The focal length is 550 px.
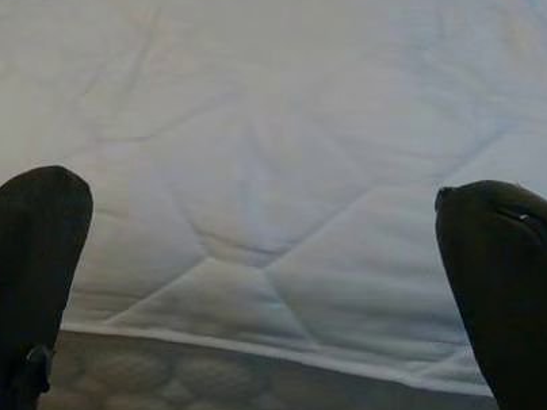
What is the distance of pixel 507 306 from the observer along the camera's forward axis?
0.271 ft

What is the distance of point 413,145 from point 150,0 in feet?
0.915

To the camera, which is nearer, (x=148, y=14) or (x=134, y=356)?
(x=134, y=356)

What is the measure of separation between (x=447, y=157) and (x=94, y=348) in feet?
0.859

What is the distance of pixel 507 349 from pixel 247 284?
0.859 ft

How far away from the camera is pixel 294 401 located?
0.405 meters

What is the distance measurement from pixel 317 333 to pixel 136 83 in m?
0.220

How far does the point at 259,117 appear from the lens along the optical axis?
37.8 centimetres

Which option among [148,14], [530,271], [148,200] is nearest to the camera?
[530,271]

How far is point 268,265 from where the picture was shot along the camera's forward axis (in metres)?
0.337

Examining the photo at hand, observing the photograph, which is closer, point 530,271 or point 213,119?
point 530,271

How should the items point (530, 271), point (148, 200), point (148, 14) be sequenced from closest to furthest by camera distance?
point (530, 271) < point (148, 200) < point (148, 14)

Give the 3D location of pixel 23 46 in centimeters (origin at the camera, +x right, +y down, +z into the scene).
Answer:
(-21.0, -13.3, 44.0)

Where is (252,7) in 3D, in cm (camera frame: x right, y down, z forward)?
(-1.8, -17.3, 47.3)

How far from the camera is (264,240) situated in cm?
33.8

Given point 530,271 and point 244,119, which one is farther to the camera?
point 244,119

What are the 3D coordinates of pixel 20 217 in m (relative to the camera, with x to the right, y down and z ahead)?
(-0.035, 0.002, 0.075)

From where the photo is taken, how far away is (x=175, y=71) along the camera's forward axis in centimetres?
41.4

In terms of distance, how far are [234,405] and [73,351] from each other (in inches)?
4.89

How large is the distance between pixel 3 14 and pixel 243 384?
0.385 meters

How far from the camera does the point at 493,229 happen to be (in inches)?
3.42

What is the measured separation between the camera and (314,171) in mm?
353

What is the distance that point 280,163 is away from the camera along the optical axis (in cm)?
35.7
